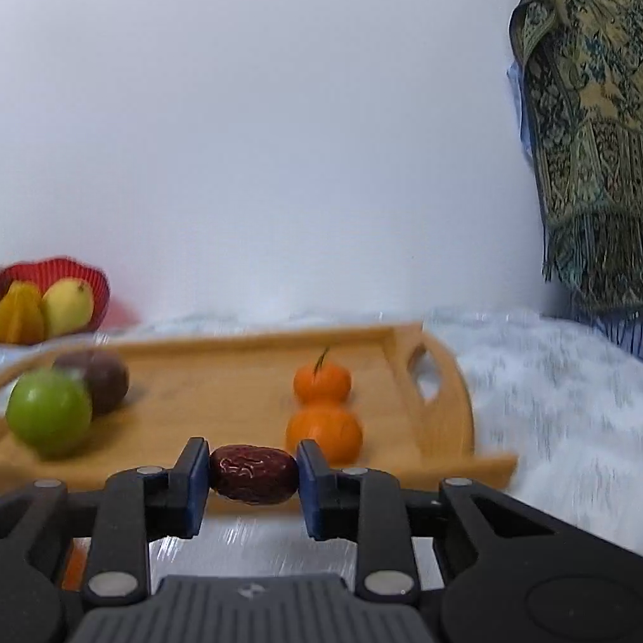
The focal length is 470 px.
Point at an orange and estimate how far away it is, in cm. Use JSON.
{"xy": [327, 423], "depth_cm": 23.8}
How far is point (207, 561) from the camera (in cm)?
20.3
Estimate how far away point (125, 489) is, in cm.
8.8
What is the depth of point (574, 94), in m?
0.533
